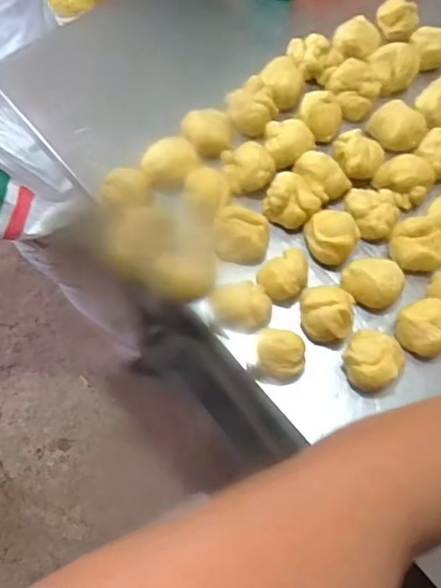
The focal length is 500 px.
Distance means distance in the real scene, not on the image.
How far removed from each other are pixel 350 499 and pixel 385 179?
345mm

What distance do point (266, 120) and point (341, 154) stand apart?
0.07 meters

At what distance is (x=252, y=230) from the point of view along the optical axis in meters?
0.43

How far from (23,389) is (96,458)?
0.26m

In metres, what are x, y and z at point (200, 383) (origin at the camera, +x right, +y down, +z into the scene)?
(-0.047, 0.214, 1.144)

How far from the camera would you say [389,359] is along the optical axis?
0.38 m

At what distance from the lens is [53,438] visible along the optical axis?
3.666 feet

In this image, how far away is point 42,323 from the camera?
50.00 inches

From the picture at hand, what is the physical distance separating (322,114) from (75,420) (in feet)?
2.96

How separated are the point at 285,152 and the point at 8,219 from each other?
0.45 meters

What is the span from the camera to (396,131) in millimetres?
503

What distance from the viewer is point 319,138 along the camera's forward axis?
0.51 meters

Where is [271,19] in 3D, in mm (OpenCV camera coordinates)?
(51, -283, 627)

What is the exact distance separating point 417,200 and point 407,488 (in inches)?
12.19

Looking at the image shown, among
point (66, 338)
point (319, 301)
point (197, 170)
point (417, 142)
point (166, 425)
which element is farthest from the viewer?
point (66, 338)

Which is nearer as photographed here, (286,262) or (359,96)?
(286,262)

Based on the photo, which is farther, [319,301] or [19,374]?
[19,374]

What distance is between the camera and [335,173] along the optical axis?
0.47 m

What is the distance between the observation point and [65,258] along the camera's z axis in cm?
121.1

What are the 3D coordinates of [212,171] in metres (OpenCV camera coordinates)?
(-0.009, -0.096, 0.453)

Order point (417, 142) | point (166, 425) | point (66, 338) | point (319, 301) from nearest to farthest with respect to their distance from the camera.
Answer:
point (319, 301) → point (417, 142) → point (166, 425) → point (66, 338)

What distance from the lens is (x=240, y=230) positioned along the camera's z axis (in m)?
0.43

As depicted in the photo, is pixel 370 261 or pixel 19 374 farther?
pixel 19 374
